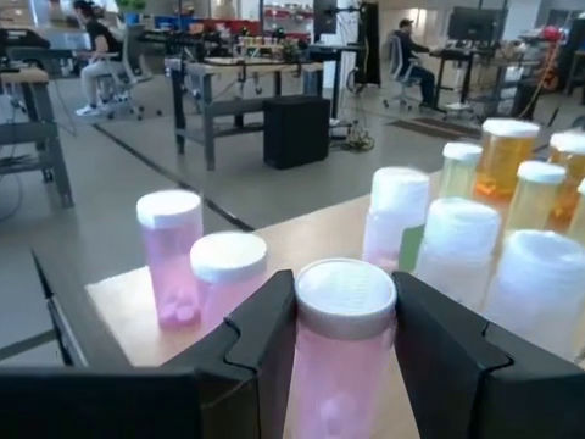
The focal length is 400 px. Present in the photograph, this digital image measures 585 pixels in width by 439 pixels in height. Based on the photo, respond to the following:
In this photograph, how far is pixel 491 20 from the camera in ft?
14.480

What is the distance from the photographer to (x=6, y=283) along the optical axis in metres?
1.822

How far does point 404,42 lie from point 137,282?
5.416 metres

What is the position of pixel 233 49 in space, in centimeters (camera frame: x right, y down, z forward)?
(-47.8, -138.8, 325.1)

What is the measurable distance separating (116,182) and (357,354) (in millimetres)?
3084

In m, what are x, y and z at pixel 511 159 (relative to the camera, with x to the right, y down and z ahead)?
(0.186, -0.051, 0.325)

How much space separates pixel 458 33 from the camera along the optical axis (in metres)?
4.541

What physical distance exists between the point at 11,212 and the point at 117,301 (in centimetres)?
271.9

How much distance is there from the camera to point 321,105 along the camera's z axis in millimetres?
3310

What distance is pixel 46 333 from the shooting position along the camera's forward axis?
1.541 m

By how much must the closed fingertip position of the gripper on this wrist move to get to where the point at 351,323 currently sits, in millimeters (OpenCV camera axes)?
(-2, 5, -15)

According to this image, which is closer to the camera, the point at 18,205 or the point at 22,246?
the point at 22,246

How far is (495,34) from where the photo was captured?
4.483 metres

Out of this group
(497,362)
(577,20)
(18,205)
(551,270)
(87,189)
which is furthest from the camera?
(577,20)

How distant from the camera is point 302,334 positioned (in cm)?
10.1

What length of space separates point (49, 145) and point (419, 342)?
2.801 meters

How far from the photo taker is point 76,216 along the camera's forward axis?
241.1 centimetres

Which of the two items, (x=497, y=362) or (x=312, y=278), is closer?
(x=497, y=362)

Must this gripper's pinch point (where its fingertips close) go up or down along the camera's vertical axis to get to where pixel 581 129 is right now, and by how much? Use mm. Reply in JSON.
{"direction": "up", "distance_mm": 339}

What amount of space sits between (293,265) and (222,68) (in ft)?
9.809

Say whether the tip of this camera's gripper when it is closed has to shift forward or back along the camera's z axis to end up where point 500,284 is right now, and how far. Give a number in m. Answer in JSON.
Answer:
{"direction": "forward", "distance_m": 0.046}

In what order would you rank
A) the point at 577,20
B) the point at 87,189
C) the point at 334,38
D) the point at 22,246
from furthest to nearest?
the point at 577,20 → the point at 334,38 → the point at 87,189 → the point at 22,246

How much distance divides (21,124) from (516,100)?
5049 millimetres

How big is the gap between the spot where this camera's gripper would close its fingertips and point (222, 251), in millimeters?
52

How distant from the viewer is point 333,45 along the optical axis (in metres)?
3.646

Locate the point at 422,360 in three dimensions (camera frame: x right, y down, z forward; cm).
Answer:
(2.7, 2.9, 8.0)

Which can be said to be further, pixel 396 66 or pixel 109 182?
pixel 396 66
